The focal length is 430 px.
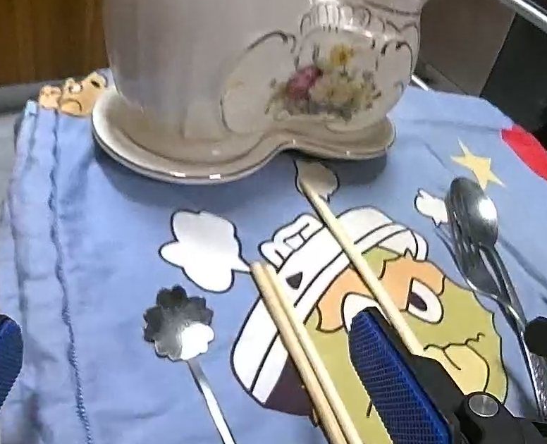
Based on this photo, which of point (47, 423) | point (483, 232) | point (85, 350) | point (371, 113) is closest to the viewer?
point (47, 423)

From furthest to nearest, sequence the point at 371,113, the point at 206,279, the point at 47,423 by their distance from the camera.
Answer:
the point at 371,113 > the point at 206,279 > the point at 47,423

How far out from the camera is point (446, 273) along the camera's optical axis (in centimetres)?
22.9

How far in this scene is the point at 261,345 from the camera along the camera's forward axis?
0.17 metres

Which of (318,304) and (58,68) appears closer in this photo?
(318,304)

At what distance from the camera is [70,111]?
22.7 cm

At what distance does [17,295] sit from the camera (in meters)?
0.15

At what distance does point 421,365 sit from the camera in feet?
0.30

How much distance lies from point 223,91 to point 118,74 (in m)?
0.05

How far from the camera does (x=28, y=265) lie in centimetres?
15.4

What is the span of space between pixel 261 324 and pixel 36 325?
0.09m

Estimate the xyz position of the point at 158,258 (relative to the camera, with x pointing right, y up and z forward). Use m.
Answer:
(-0.050, -0.016, 0.185)

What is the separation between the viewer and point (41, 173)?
18.5 cm

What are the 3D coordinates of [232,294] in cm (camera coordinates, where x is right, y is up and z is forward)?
(-1.7, -3.1, 18.3)

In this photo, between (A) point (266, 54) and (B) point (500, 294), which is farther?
(B) point (500, 294)

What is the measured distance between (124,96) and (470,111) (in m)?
0.32

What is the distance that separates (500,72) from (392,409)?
0.64 metres

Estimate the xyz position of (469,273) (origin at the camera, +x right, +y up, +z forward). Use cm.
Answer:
(11.4, -3.0, 23.2)

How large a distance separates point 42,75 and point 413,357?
3.625ft

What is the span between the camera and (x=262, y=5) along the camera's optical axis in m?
0.15

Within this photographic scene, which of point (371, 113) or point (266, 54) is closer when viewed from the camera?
point (266, 54)

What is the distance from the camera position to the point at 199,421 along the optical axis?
140 millimetres

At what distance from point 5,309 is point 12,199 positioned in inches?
2.30
